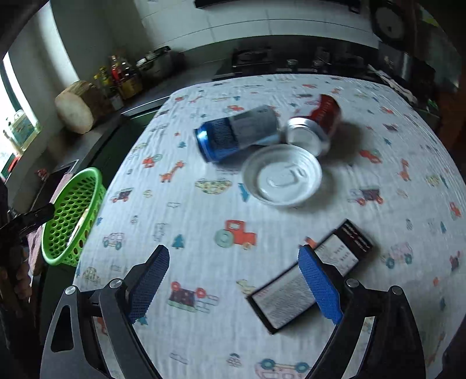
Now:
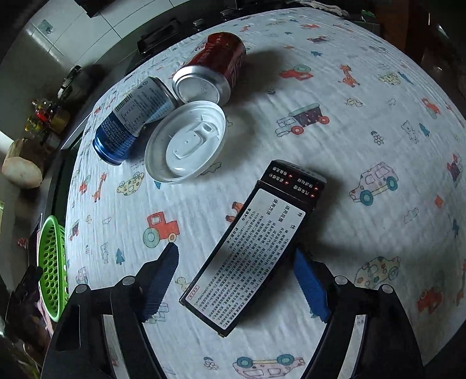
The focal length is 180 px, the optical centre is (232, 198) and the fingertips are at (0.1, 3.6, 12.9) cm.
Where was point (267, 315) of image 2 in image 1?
[303, 327]
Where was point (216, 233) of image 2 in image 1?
[288, 254]
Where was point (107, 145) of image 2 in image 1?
[212, 144]
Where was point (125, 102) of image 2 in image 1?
[243, 117]
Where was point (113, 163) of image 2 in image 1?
[206, 160]
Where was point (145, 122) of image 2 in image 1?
[254, 142]
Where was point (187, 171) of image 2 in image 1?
[276, 200]
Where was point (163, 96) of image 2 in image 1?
[274, 129]
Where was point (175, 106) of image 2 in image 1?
[279, 142]
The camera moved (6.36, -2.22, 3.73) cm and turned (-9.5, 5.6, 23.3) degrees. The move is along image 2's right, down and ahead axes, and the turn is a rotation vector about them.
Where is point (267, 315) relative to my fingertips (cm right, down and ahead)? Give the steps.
Match in image 1: (303, 327)
Lens distortion: too large to triangulate
Estimated depth ≈ 10.8 cm
Right of the camera ≈ 2.5 cm
Down from the camera ≈ 8.5 cm
Offset = (right, down, depth) - fingertips = (2.5, 8.5, 10.8) - (0.1, 3.6, 12.9) = (2.4, 4.9, -2.1) cm
Would the fingertips close on that exact spot? no
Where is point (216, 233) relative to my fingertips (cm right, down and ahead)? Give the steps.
Match in image 1: (288, 254)
Lens distortion: too large to triangulate
Estimated depth ≈ 14.0 cm
Right of the camera = (x - centre x) * depth / focal length = (216 - 232) * 14.0 / 180 = -1.2 cm
Down from the camera = (y - centre y) * depth / focal length = (233 - 198) * 14.0 / 180 = 2.7 cm
Offset = (right, down, depth) - fingertips = (-1.2, 2.7, 14.0) - (0.1, 3.6, 12.9) = (-1.3, -0.9, 1.1) cm
Would the fingertips close on that exact spot? maybe
